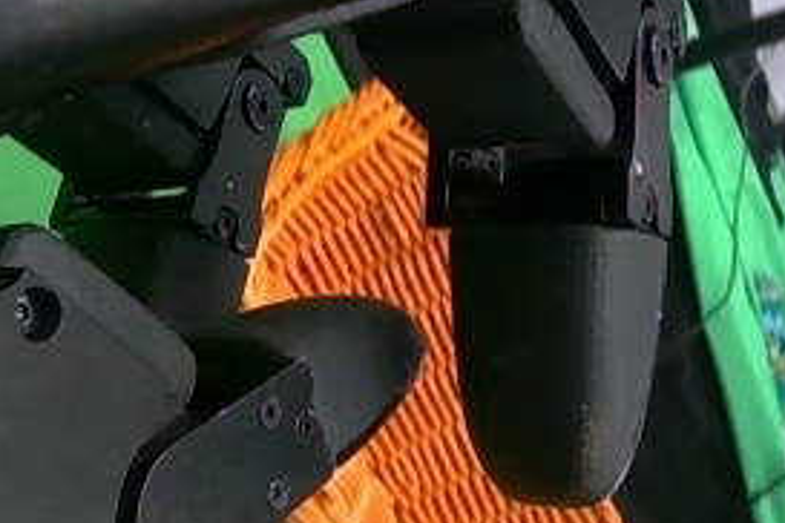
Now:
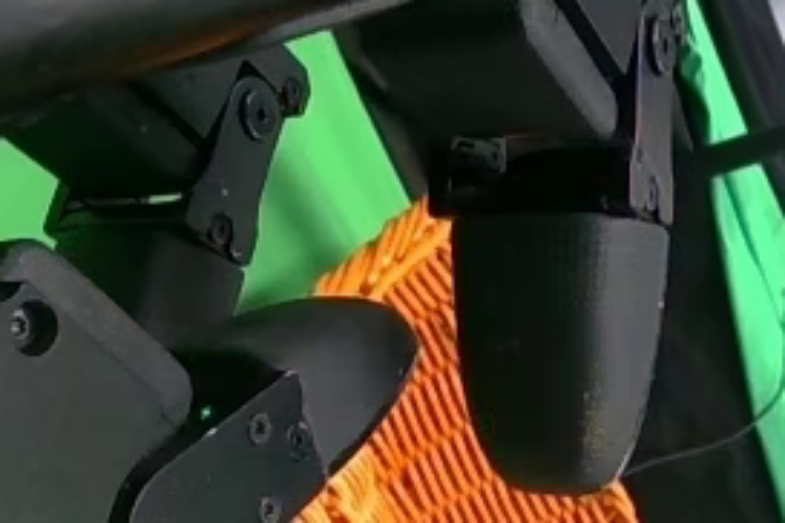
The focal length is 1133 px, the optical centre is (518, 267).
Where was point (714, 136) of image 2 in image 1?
hidden
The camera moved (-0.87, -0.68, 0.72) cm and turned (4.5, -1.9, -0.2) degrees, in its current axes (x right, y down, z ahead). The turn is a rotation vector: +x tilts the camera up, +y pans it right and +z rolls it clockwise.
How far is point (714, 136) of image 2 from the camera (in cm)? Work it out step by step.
Match in image 1: hidden, so can't triangulate
Depth ≈ 92.0 cm
